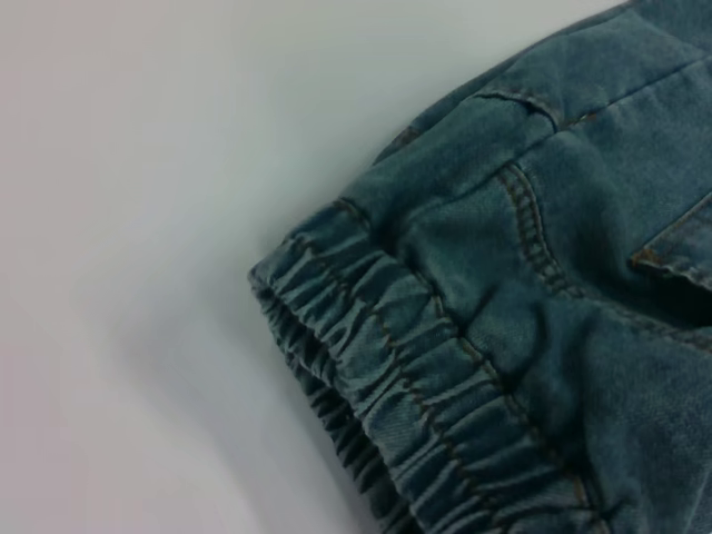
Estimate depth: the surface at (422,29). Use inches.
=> 11.9 in
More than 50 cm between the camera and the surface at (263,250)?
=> No
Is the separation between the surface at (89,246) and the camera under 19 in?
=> Yes
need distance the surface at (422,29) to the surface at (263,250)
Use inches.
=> 5.3 in
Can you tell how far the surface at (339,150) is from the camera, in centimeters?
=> 26.5 cm
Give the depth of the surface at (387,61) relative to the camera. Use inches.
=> 11.4 in
